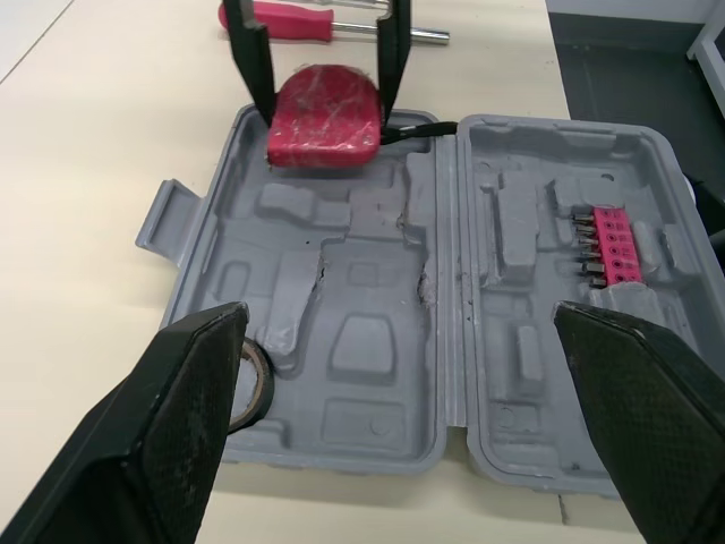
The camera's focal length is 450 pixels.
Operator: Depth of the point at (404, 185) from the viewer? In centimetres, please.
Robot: The depth is 24.5 cm.
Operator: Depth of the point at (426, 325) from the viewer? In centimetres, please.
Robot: The depth is 19.8 cm.
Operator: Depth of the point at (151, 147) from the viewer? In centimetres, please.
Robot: The depth is 27.5 cm.
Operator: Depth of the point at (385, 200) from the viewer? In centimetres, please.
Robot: The depth is 24.1 cm.
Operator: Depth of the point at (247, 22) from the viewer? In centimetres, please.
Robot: The depth is 20.7 cm.
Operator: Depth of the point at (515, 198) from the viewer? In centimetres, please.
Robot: The depth is 22.9 cm.
